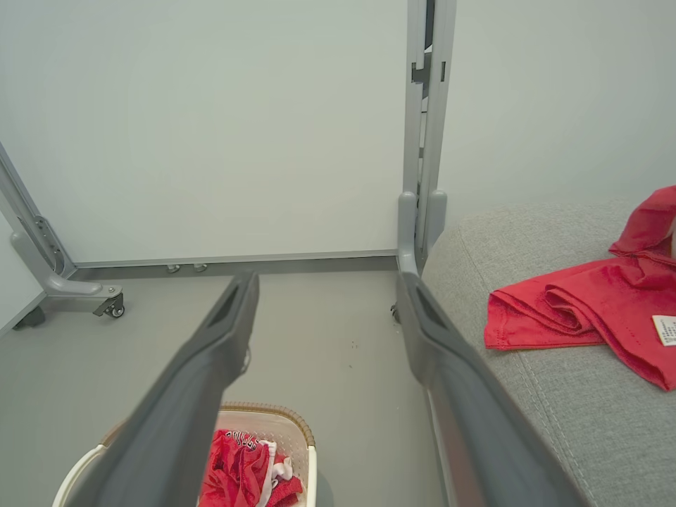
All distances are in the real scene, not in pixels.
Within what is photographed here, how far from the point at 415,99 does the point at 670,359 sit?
1.956 feet

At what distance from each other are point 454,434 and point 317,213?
791 mm

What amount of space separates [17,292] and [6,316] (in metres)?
0.059

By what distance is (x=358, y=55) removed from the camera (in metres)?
0.657

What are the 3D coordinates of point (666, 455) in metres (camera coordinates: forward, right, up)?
(0.216, 0.203, -0.125)

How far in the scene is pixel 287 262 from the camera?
1009 millimetres

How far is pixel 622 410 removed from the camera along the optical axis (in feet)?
0.801

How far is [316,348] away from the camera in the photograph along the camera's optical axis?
740 mm

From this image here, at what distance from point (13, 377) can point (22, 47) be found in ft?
2.371

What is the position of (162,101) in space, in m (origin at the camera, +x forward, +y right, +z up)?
(0.701, -0.372, 0.324)

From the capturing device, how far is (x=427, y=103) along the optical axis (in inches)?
27.69

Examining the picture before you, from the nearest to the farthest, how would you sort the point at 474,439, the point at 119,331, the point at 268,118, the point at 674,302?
the point at 474,439 < the point at 674,302 < the point at 268,118 < the point at 119,331

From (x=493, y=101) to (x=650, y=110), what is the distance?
0.308 metres

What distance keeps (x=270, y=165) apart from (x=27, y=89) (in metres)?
0.555

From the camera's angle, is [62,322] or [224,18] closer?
[224,18]

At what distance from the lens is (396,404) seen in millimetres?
627

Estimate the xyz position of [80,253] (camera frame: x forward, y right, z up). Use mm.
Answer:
(929, -735, -1)

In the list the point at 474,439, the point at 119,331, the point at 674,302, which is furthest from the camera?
the point at 119,331

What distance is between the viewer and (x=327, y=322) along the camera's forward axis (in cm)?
80.1

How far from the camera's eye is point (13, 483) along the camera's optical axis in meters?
0.537

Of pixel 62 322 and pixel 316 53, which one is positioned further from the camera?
pixel 62 322

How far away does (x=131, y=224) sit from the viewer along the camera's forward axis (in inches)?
34.33
